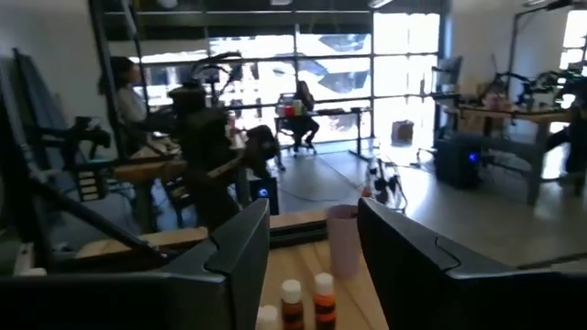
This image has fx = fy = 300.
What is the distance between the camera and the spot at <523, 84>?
~10.1 feet.
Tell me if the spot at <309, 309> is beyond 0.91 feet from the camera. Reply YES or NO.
YES.
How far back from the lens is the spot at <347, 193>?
~10.7 feet.
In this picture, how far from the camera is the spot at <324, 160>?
~15.2 feet.
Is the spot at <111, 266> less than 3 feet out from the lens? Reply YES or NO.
YES.
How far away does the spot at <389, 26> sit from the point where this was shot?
~15.0 feet.
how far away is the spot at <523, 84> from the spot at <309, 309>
~12.1 feet.
